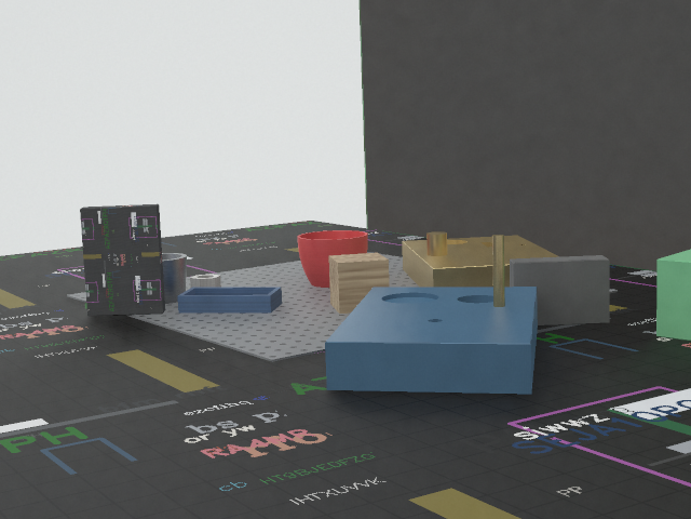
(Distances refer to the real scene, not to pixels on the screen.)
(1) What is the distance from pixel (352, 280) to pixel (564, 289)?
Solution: roughly 18 centimeters
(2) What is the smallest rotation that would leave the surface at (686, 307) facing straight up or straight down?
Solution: roughly 90°
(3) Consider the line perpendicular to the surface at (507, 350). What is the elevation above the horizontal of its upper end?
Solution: roughly 0°
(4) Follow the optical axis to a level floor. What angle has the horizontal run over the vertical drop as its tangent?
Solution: roughly 81°
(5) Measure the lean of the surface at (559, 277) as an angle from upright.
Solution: roughly 0°
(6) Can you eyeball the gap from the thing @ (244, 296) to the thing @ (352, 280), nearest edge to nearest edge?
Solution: roughly 4 centimeters
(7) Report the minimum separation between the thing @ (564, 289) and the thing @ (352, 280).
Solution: roughly 11 centimeters
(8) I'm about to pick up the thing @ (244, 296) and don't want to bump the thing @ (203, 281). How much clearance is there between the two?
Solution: roughly 5 centimeters
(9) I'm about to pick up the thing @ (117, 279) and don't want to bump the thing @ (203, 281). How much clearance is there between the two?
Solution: roughly 9 centimeters
